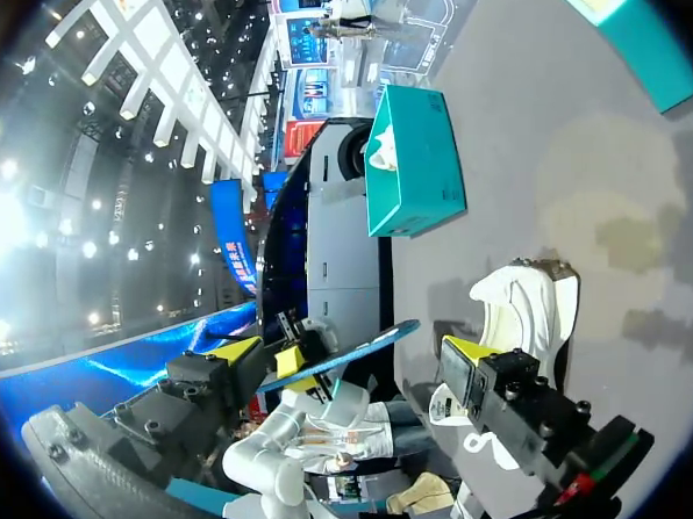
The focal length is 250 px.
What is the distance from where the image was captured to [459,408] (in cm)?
22.5

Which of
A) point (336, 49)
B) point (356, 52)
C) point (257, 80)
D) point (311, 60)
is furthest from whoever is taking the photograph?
point (257, 80)

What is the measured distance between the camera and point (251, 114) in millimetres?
6336

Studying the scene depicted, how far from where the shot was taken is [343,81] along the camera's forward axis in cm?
512.8

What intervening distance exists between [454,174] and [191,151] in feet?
22.381

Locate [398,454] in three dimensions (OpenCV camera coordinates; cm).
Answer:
(30.2, 118.8, 112.2)

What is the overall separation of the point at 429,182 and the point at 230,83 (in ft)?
27.021

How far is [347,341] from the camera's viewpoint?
2691 mm

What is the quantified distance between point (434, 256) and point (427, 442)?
4.297ft

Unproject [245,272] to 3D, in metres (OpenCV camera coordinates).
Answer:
(-2.628, 0.340, 6.071)

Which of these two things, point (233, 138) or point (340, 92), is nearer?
point (340, 92)

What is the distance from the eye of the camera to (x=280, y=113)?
634.9 cm

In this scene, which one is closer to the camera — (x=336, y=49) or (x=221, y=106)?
(x=336, y=49)

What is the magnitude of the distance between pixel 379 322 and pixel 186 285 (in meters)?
5.334

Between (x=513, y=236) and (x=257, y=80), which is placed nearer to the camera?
(x=513, y=236)

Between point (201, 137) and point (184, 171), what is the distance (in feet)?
3.630

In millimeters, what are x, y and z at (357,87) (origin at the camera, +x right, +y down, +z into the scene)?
(250, -4332, 5119)

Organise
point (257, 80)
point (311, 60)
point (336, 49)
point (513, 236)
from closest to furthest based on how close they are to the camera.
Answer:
point (513, 236)
point (336, 49)
point (311, 60)
point (257, 80)

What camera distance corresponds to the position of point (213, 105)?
5260 millimetres

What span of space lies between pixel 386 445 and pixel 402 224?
1.293 metres

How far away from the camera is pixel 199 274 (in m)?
5.948

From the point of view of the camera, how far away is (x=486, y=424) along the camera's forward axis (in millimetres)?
62

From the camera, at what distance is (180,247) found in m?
5.254
